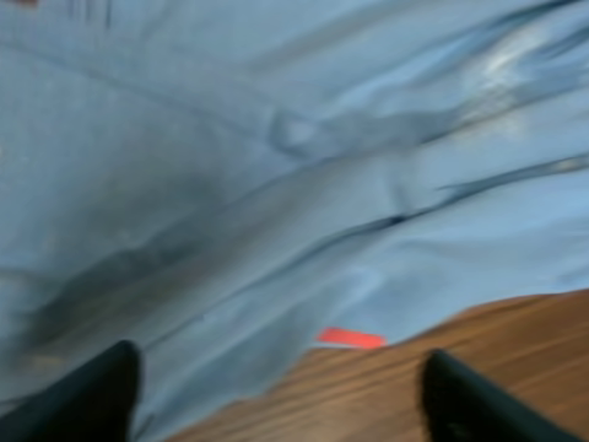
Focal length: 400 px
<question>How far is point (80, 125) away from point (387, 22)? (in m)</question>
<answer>about 0.150 meters</answer>
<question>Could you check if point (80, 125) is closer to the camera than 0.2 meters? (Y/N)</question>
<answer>Y</answer>
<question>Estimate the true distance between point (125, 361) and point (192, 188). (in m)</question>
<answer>about 0.099 meters</answer>
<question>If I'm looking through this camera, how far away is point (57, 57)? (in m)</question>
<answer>about 0.160 meters</answer>
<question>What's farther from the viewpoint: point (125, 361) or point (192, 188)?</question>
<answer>point (192, 188)</answer>
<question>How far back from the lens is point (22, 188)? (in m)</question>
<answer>about 0.156 meters</answer>
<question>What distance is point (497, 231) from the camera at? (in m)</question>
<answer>about 0.194 meters</answer>
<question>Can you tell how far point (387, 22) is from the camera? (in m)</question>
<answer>about 0.197 meters</answer>
